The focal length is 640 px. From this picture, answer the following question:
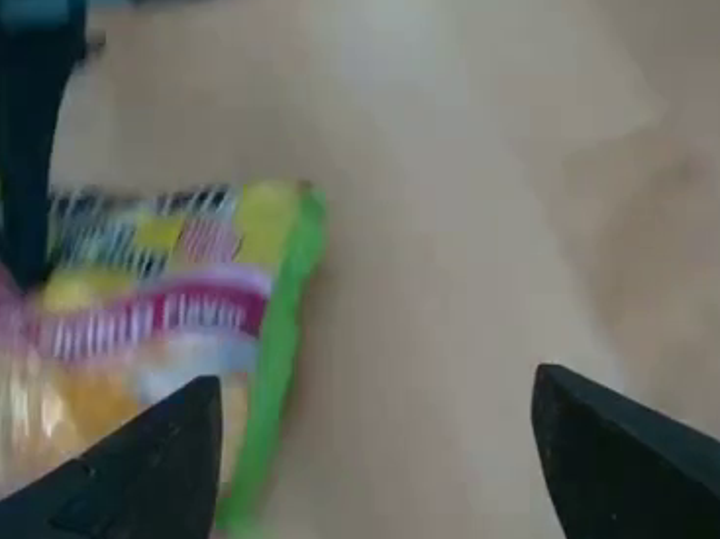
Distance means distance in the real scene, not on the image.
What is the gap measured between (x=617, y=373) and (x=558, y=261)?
0.036m

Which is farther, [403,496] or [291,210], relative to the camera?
[291,210]

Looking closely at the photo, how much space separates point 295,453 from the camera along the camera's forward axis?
17.6 cm

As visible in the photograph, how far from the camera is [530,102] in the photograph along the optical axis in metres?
0.220

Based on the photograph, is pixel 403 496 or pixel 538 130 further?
pixel 538 130

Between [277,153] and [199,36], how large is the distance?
0.081m

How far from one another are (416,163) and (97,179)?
0.124 m

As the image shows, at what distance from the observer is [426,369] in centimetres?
18.1

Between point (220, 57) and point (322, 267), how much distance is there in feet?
0.371

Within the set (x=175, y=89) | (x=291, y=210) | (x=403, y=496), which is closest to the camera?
(x=403, y=496)

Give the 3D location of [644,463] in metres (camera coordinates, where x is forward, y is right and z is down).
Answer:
(0.077, 0.033, 0.023)

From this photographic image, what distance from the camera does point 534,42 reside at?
0.764ft

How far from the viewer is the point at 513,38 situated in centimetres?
23.6

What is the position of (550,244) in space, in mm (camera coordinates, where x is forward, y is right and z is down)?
(193, 55, -7)

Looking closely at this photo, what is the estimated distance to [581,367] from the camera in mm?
174

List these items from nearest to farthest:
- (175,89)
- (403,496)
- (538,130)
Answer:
(403,496), (538,130), (175,89)

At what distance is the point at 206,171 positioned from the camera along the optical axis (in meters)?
0.233

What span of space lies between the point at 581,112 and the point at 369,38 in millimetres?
86

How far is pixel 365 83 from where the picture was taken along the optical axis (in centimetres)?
23.9

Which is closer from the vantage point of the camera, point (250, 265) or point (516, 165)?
point (250, 265)

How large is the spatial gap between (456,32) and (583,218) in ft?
0.301

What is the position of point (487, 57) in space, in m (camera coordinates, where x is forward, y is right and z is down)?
(0.233, 0.044, -0.075)

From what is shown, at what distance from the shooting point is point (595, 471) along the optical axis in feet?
0.286
